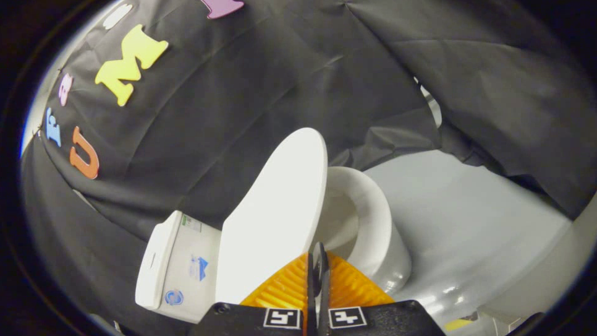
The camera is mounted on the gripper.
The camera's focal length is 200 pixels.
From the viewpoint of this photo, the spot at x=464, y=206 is 53.9cm away.
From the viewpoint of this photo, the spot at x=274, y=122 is 93.2cm away.
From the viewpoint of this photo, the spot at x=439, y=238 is 52.5cm away.
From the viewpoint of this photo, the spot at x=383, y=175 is 98.5cm away.
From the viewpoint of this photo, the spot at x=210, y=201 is 112.8cm away.
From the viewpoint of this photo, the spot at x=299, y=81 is 82.7cm away.
